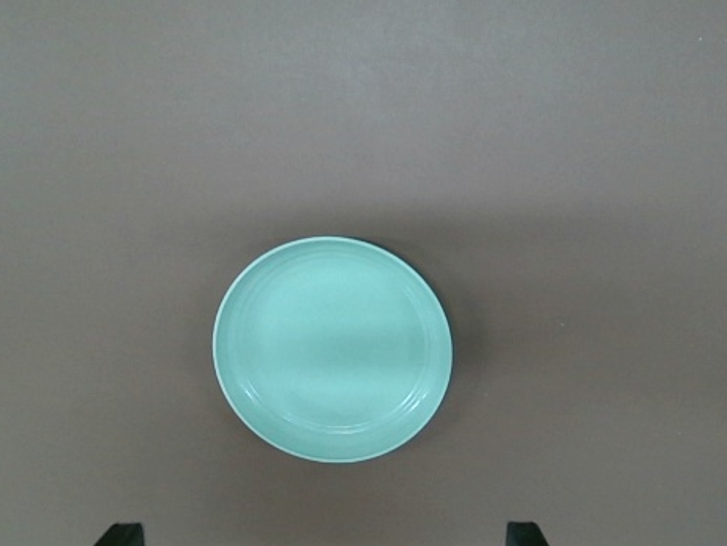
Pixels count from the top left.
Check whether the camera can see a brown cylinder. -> No.
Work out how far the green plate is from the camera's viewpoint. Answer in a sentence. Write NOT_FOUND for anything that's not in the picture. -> Measured from the camera, the green plate is 0.518 meters away.
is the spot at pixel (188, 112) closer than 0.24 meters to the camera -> No.
